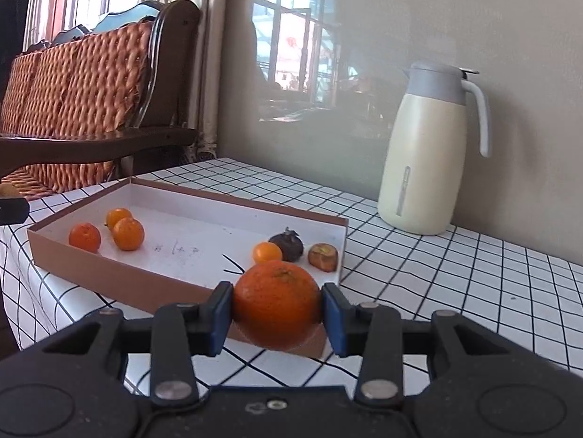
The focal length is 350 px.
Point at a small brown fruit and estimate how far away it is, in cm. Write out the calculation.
Pixel: (323, 256)
Opposite edges: (307, 257), (338, 257)
Apparent span = 338 - 307 = 31 px
Physical span ~ 3.7 cm
Distance from the camera = focal length * physical span / apparent span = 350 * 3.7 / 31 = 41.8 cm
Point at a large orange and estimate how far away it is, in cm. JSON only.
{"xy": [276, 296], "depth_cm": 12.6}
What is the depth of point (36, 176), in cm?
111.8
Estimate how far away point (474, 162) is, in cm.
59.1
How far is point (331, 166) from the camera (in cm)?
77.6
